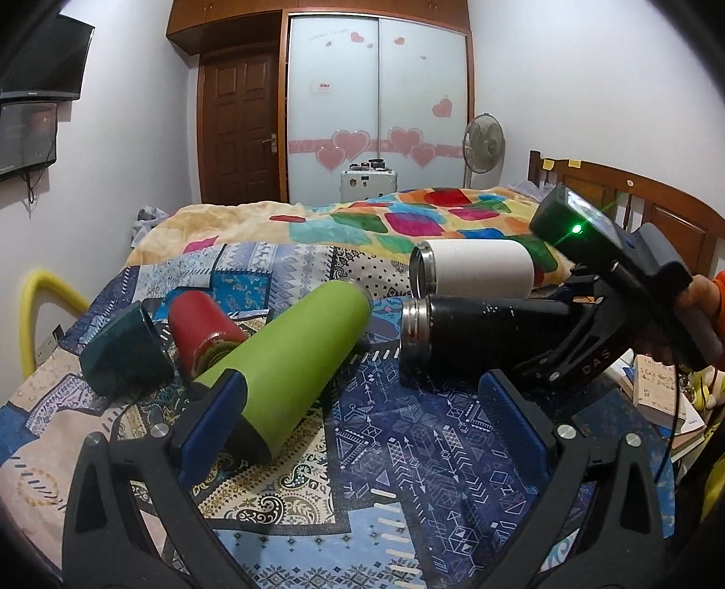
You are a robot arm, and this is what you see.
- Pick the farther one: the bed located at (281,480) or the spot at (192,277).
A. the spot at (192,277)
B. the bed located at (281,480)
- A
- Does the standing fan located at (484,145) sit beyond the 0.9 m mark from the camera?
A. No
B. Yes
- B
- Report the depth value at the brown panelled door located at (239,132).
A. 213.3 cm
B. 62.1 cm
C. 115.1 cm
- A
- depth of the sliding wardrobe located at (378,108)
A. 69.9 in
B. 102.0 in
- A
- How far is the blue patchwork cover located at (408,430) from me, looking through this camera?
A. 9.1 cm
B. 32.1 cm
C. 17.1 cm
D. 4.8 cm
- C
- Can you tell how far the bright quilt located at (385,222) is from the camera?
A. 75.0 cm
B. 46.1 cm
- A
